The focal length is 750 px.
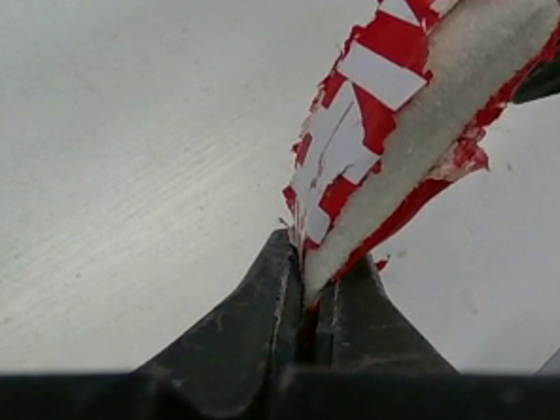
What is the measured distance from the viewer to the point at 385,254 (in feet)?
1.402

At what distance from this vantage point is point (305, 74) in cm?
44.2

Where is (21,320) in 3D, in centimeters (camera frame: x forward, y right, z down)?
(36.6, -12.1, 5.2)

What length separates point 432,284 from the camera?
431 millimetres

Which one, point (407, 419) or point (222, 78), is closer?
point (407, 419)

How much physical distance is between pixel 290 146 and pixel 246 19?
0.082 meters

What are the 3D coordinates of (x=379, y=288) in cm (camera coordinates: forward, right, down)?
(11.3, 1.5, 1.2)

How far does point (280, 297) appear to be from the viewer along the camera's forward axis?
0.108 meters

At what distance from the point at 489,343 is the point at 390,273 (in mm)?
73

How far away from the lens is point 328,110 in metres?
0.109

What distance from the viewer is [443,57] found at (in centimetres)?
9.3

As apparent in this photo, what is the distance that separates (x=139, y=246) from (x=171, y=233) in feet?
0.058

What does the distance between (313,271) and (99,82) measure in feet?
1.045

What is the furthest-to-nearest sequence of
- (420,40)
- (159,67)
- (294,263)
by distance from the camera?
1. (159,67)
2. (294,263)
3. (420,40)

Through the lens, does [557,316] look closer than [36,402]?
No

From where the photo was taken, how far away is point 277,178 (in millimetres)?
421

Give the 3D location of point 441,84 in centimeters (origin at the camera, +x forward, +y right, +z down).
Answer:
(9.4, 2.1, -1.6)

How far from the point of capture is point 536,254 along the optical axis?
0.456 metres

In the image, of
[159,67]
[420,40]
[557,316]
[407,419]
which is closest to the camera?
[407,419]

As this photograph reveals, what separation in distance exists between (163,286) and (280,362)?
0.989 ft

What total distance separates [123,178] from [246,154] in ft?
0.224

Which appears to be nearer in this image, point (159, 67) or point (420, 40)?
point (420, 40)

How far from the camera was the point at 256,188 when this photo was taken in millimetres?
415
